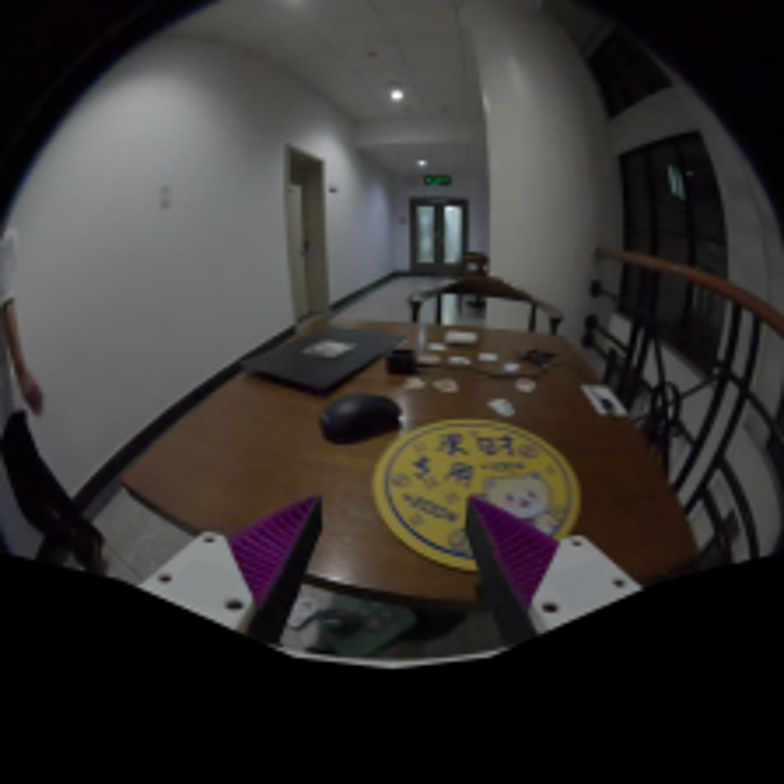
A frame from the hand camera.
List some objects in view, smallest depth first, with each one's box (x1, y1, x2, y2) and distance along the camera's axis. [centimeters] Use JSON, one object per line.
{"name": "yellow round mat", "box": [374, 420, 581, 570], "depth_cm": 30.4}
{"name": "black computer mouse", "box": [322, 396, 402, 444], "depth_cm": 37.4}
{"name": "small white card", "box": [490, 399, 514, 416], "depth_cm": 43.2}
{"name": "small black box", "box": [385, 350, 416, 374], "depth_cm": 53.1}
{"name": "black laptop", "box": [242, 329, 406, 392], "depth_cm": 56.3}
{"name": "wooden chair", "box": [410, 276, 564, 332], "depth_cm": 138.7}
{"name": "glass double door", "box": [410, 200, 469, 276], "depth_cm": 622.1}

